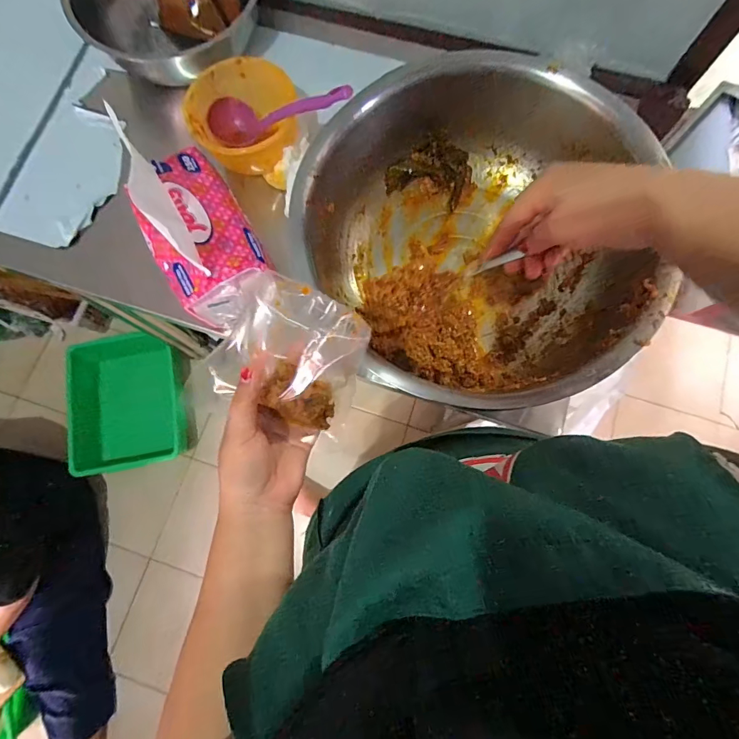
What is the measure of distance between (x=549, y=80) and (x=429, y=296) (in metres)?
0.28

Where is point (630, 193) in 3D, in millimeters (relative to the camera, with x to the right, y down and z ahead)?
(172, -116, 273)

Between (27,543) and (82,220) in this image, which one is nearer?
(82,220)

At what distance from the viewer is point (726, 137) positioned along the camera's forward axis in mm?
1652

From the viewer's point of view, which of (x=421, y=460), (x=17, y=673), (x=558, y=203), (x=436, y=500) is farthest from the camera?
(x=17, y=673)

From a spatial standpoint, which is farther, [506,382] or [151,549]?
[151,549]

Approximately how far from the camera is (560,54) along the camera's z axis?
56.7cm

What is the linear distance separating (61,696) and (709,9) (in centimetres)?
180.0

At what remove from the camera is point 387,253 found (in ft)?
1.80

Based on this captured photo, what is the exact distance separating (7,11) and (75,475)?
120.4 cm

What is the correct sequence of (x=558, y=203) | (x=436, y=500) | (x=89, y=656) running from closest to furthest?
(x=436, y=500) < (x=558, y=203) < (x=89, y=656)

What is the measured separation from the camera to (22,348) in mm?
1334

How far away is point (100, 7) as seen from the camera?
595mm

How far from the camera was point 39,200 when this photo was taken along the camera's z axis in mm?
567

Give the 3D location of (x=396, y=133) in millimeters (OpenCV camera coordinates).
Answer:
(33, -296, 521)

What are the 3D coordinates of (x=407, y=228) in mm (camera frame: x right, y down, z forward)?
(51, -188, 556)

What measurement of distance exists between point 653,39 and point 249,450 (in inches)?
28.01

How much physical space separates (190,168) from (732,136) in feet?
6.89

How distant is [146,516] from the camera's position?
1233 mm

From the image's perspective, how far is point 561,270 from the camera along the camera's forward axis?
0.53 m

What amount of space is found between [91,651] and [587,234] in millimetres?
1496

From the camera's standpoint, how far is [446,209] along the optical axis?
0.56 m

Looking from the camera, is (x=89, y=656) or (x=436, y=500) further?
(x=89, y=656)
